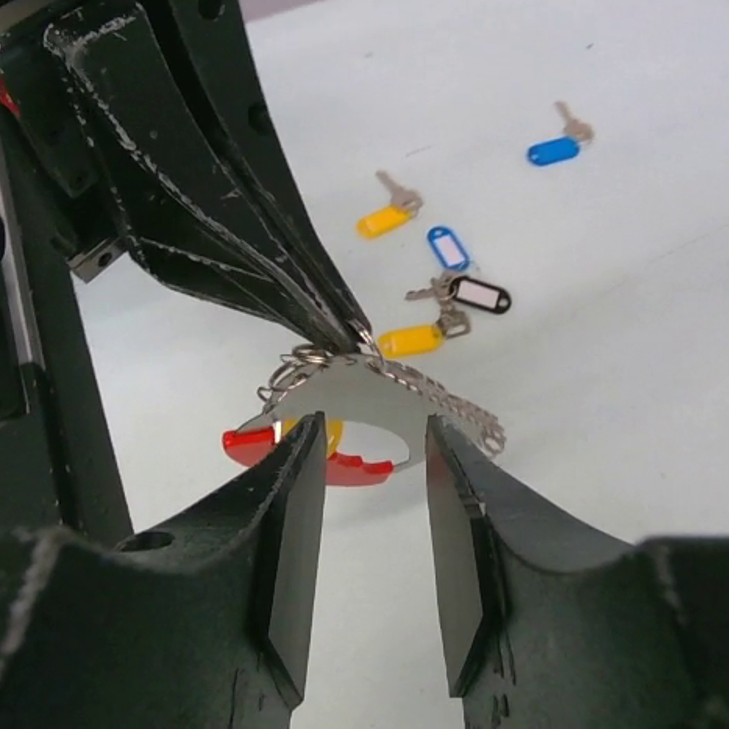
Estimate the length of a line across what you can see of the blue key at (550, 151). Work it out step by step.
Real span ~ 4.7 cm
Edges: (528, 157), (578, 145)
Span in the image = sqrt((578 - 528)**2 + (157 - 145)**2) = 51 px
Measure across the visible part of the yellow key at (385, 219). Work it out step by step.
Real span ~ 4.2 cm
Edges: (359, 233), (403, 211)
Span in the image = sqrt((403 - 359)**2 + (233 - 211)**2) = 49 px
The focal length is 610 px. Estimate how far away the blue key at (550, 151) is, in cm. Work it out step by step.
Depth = focal length * real span / span in the image = 610 * 4.7 / 51 = 56.2 cm
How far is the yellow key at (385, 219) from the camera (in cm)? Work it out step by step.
Depth = focal length * real span / span in the image = 610 * 4.2 / 49 = 52.3 cm
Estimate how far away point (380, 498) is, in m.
0.40
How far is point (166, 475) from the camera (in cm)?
41.4
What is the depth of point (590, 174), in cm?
52.3
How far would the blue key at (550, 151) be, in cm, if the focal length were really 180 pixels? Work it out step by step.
Depth = focal length * real span / span in the image = 180 * 4.7 / 51 = 16.6 cm
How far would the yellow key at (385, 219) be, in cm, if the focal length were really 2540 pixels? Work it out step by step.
Depth = focal length * real span / span in the image = 2540 * 4.2 / 49 = 217.7 cm
